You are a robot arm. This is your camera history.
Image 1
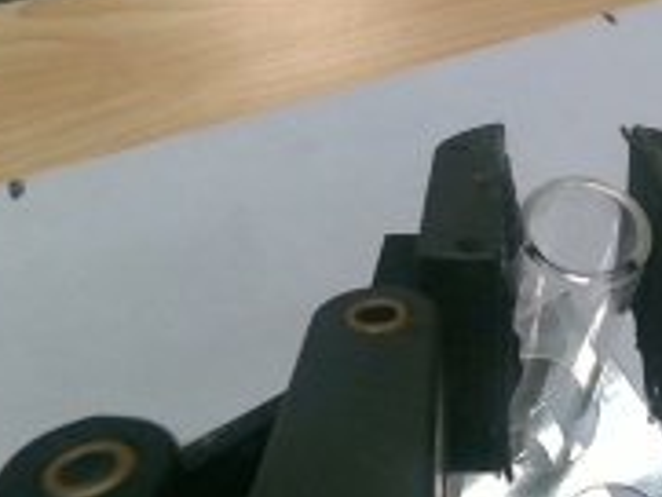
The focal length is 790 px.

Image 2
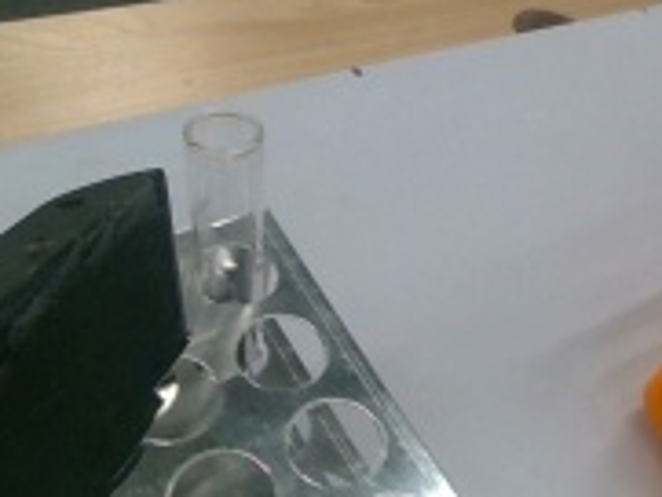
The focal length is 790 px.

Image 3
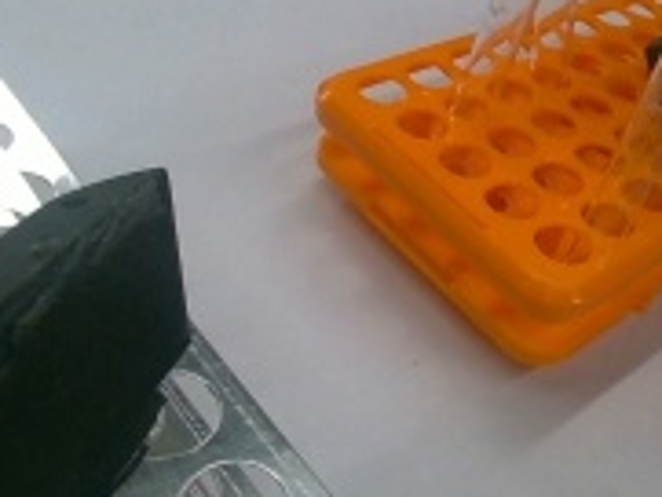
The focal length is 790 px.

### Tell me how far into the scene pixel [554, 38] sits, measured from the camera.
about 31.2 cm

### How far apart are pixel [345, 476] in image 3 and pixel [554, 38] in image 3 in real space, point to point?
about 19.3 cm

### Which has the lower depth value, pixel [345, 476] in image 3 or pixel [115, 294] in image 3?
pixel [115, 294] in image 3

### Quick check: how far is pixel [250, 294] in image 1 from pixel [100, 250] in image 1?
about 4.2 cm

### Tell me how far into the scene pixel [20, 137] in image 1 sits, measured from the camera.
about 27.5 cm

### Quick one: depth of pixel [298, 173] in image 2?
about 31.4 cm

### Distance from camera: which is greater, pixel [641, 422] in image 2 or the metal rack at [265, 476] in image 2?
pixel [641, 422] in image 2

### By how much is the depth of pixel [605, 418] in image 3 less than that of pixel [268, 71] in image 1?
4.3 cm

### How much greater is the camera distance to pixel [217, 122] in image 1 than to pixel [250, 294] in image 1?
about 6.1 cm

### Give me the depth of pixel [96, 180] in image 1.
about 23.8 cm

